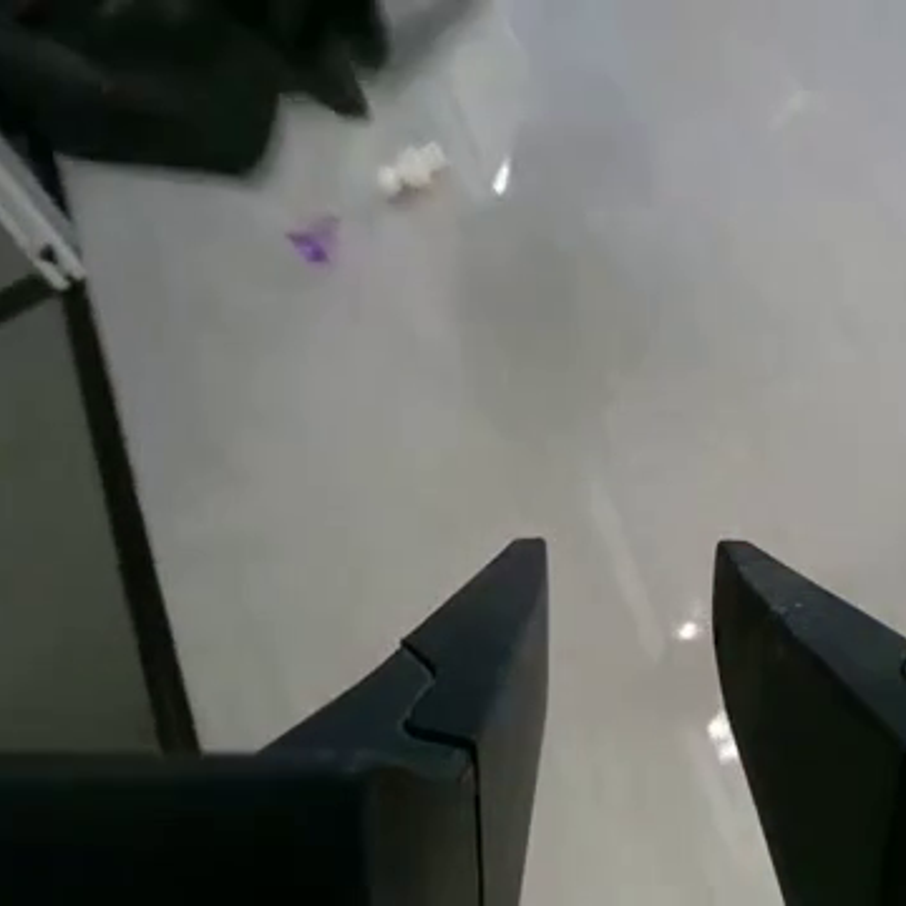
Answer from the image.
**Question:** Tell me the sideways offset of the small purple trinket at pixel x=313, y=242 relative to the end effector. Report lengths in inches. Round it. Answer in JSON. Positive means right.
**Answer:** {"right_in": -5}

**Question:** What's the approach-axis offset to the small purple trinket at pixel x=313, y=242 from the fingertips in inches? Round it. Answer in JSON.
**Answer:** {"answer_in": 12}

